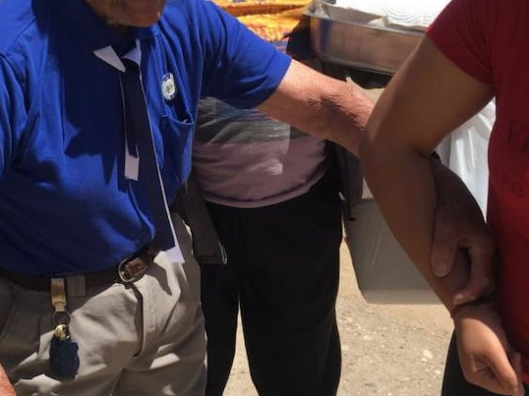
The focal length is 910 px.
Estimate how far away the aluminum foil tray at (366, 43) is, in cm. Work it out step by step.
Edge pixels: (309, 10), (419, 42)
True size ~ 28.8 cm
Size in the image = sqrt((419 - 309)**2 + (42 - 10)**2) = 115 px
Distance from the camera = focal length * true size / size in the image = 910 * 28.8 / 115 = 227.9 cm
